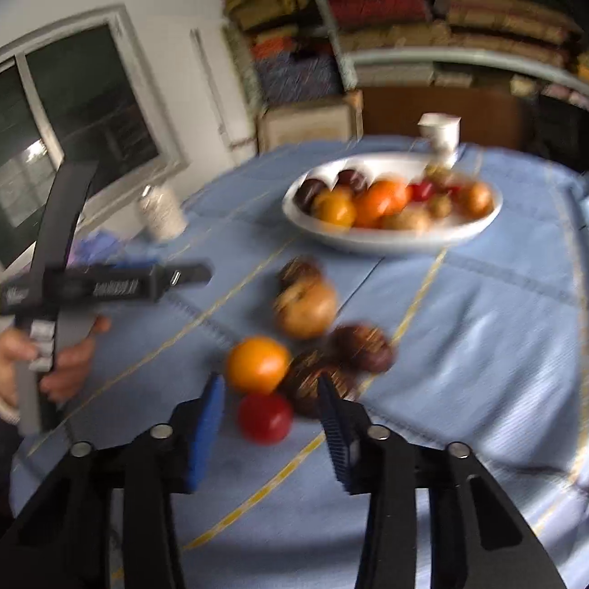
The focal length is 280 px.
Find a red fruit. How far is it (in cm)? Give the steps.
Location: (264, 418)
Opposite edges: (237, 421), (293, 418)
Size in the image = √((293 - 237)² + (421 - 418)²) = 56 px
True size ≈ 3.0 cm
Distance = focal length · true size / size in the image = 280 · 3.0 / 56 = 15.0 cm
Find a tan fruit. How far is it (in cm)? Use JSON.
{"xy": [306, 309], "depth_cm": 18.3}
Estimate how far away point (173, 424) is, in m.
0.082
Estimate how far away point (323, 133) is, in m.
1.222
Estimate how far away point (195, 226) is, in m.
0.435
